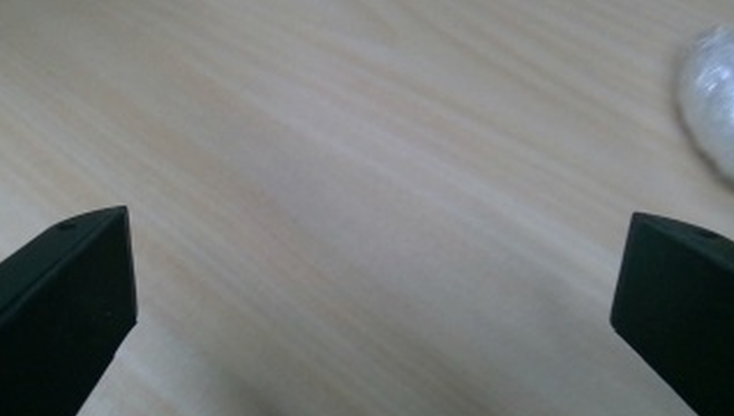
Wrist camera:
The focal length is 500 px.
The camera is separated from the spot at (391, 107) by 16.2 centimetres.
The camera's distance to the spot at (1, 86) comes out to 15.2 centimetres.
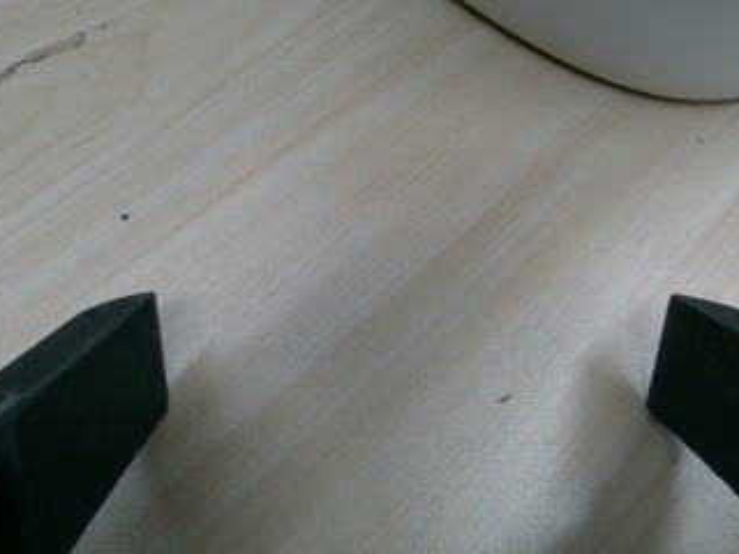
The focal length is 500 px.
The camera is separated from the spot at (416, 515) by 8.9 centimetres.
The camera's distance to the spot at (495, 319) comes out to 10.6 centimetres.
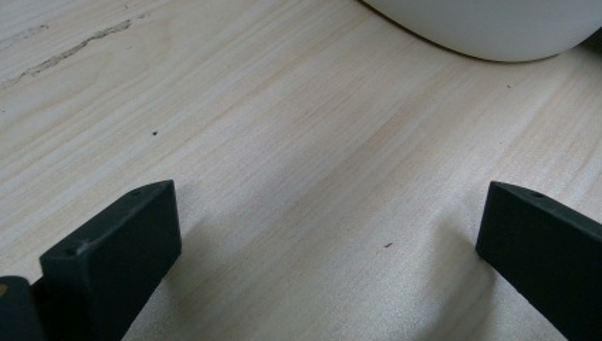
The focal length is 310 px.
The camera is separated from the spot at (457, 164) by 11.1 centimetres.
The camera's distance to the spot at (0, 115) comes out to 12.0 centimetres.
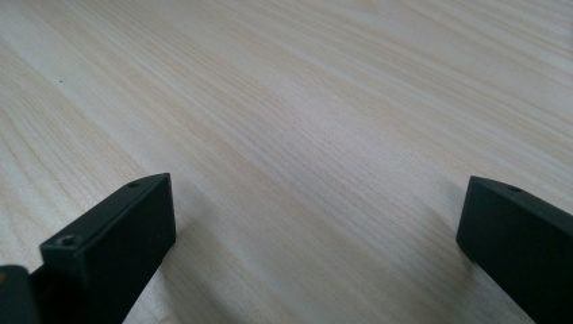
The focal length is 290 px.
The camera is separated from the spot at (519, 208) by 6.5 centimetres.
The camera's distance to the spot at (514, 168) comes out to 10.9 centimetres.
